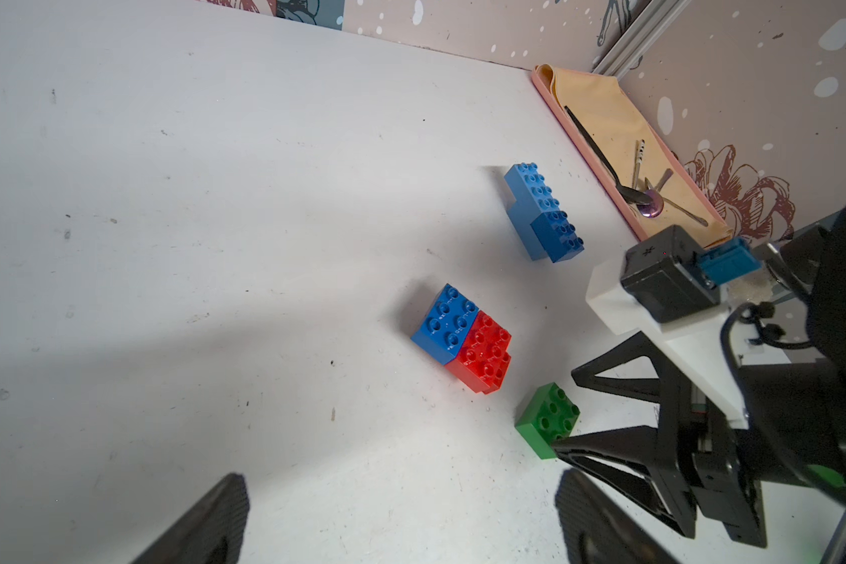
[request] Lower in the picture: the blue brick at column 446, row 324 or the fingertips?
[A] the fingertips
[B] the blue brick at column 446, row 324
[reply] [A]
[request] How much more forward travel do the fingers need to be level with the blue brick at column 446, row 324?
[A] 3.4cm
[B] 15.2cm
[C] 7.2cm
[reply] [B]
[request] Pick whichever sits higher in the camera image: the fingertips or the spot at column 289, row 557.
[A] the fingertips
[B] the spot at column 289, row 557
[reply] [A]
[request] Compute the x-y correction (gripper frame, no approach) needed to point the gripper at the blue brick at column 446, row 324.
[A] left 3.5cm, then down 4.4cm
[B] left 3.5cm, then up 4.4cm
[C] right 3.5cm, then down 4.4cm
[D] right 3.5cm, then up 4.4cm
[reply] [C]
